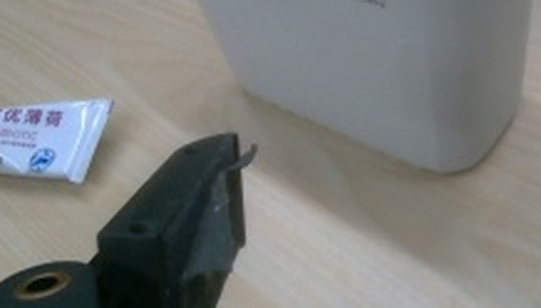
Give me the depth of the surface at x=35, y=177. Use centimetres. 29.5 cm
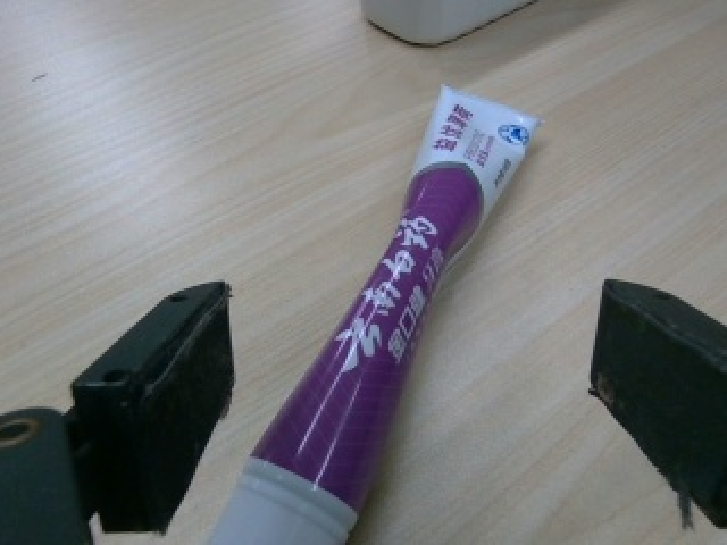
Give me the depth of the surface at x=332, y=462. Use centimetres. 10.9 cm
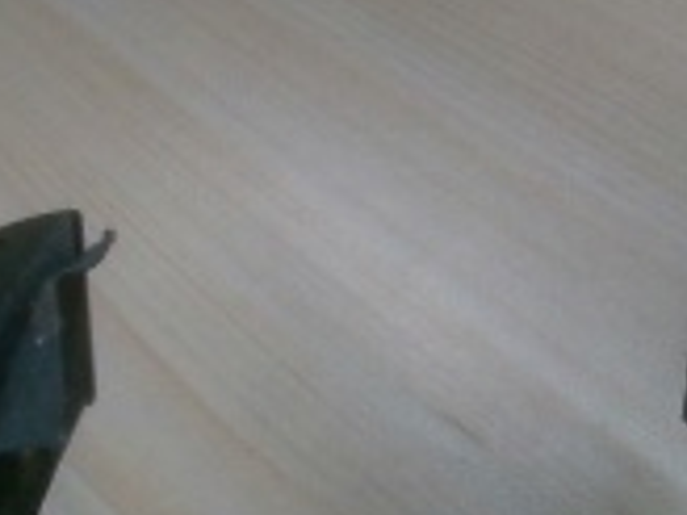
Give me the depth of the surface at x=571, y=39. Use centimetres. 16.8 cm
